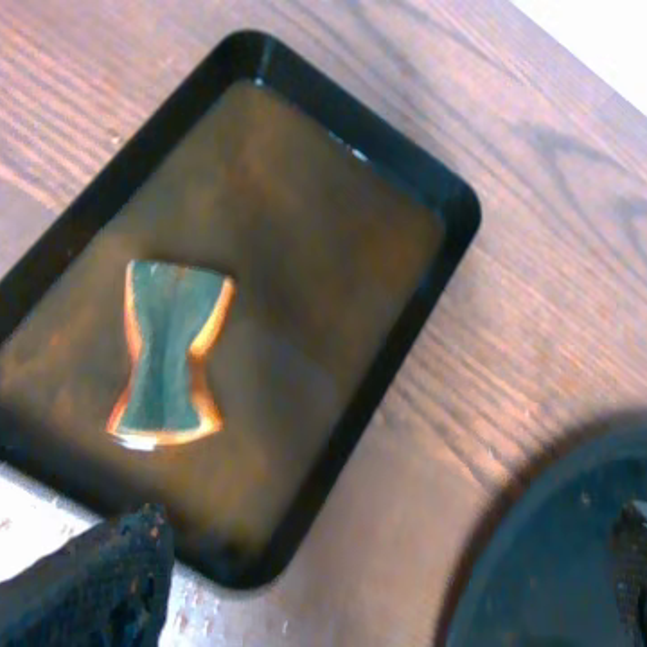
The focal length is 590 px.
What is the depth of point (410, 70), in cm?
42.3
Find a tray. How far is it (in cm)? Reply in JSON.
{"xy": [268, 187], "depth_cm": 36.2}
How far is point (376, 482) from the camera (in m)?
0.350
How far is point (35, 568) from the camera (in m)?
0.069
